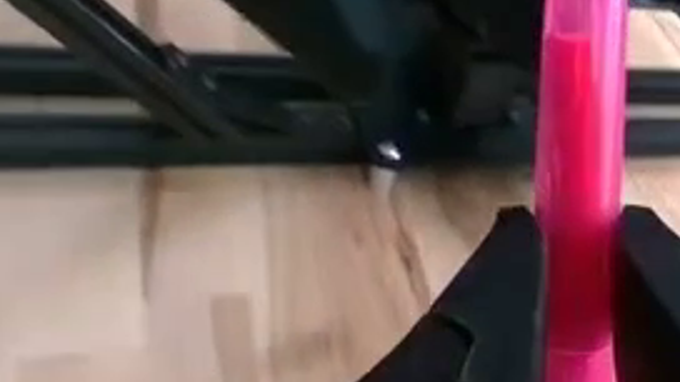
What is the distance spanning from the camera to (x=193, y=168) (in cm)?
43.6

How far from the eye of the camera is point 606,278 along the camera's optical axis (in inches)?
3.67

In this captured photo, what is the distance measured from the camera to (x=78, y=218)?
0.40 metres

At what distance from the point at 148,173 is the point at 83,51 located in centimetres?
7.5

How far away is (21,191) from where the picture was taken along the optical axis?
0.41 metres

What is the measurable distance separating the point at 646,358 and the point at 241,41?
466 millimetres

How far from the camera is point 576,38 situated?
89 mm

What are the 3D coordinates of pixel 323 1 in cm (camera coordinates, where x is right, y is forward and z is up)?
(-0.2, 11.1, 2.6)

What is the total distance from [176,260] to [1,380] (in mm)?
83

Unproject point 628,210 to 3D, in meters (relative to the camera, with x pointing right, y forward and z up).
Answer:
(0.037, 0.100, -0.003)

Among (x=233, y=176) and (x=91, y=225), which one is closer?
(x=91, y=225)

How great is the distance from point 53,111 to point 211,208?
0.303ft

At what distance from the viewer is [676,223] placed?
1.536 feet

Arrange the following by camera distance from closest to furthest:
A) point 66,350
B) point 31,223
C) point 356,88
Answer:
point 356,88
point 66,350
point 31,223

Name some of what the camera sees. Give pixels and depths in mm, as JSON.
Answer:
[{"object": "pink marker", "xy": [581, 193], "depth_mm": 92}]

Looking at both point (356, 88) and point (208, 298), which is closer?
point (356, 88)

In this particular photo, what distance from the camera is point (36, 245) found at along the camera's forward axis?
38.7 cm

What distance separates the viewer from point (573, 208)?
9.2cm
